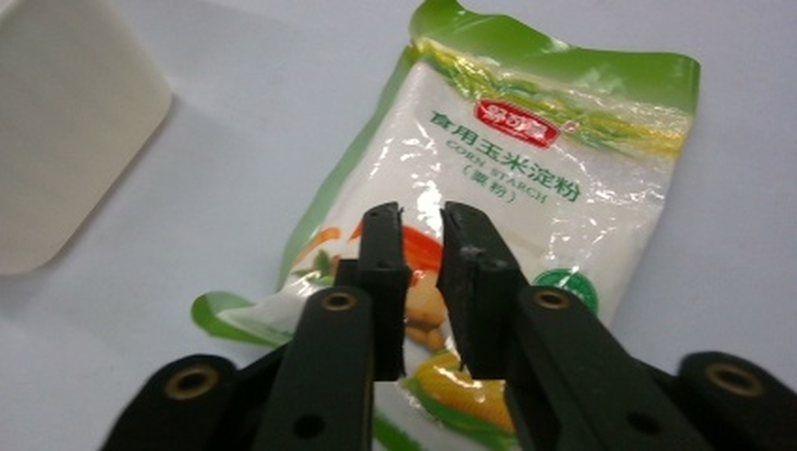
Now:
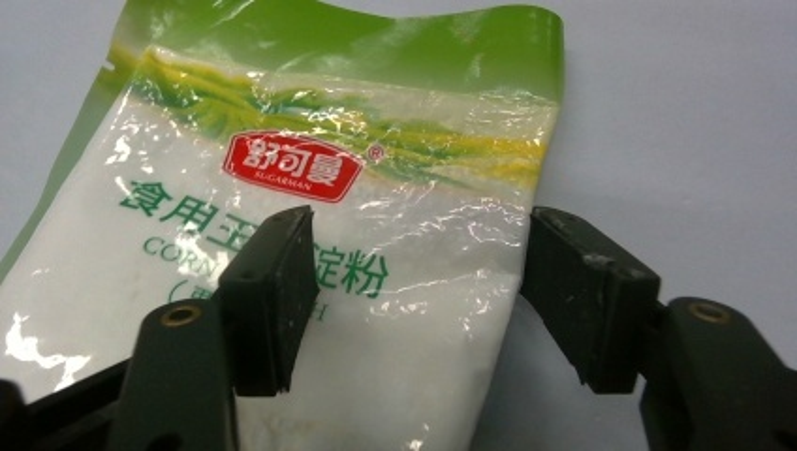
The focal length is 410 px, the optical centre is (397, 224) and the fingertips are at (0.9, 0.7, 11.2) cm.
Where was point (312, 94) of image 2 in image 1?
[531, 85]
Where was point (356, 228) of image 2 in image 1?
[559, 164]
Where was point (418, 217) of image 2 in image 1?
[598, 167]
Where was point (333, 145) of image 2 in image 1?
[542, 117]
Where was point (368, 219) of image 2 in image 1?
[566, 162]
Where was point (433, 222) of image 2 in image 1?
[608, 172]
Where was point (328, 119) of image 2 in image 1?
[539, 101]
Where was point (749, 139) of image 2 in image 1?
out of view
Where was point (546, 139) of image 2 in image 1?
[683, 137]
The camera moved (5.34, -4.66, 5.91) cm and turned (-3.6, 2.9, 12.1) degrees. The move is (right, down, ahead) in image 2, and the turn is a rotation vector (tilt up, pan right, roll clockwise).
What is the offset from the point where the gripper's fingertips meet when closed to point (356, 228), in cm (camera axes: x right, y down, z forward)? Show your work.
In image 1: (559, 164)
Lens distortion: small
Without the rotation = (559, 164) rotated by (3.6, -2.9, -12.1) degrees = (519, 108)
Parallax in x = 519 - 356 = 163 px
Pixels from centre = 519 - 397 = 122 px
Depth = (focal length * move right - pixels from centre * move ahead) / parallax = (410 * 5.34 - 122 * 5.91) / 163 = (2189.4 - 721.02) / 163 = 1468.38 / 163 = 9.0 cm
Right of the camera = (x - centre x) * depth / focal length = (356 - 397) * 9.0 / 410 = -0.9 cm
Down from the camera = (y - centre y) * depth / focal length = (228 - 224) * 9.0 / 410 = 0.1 cm
From the fingertips = (right, down, depth) - fingertips = (-0.9, 0.1, 9.0) - (0.9, 0.7, 11.2) = (-1.8, -0.6, -2.2) cm
Is that point where the fingertips would close? maybe
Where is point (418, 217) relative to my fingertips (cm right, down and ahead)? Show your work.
In image 1: (598, 167)
Lens distortion: small
Without the rotation = (598, 167) rotated by (3.6, -2.9, -12.1) degrees = (557, 104)
Parallax in x = 557 - 418 = 139 px
Pixels from centre = 557 - 397 = 160 px
Depth = (focal length * move right - pixels from centre * move ahead) / parallax = (410 * 5.34 - 160 * 5.91) / 139 = (2189.4 - 945.6) / 139 = 1243.8 / 139 = 8.9 cm
Right of the camera = (x - centre x) * depth / focal length = (418 - 397) * 8.9 / 410 = 0.5 cm
Down from the camera = (y - centre y) * depth / focal length = (217 - 224) * 8.9 / 410 = -0.2 cm
From the fingertips = (right, down, depth) - fingertips = (0.5, -0.2, 8.9) - (0.9, 0.7, 11.2) = (-0.4, -0.9, -2.3) cm
Is that point where the fingertips would close? maybe
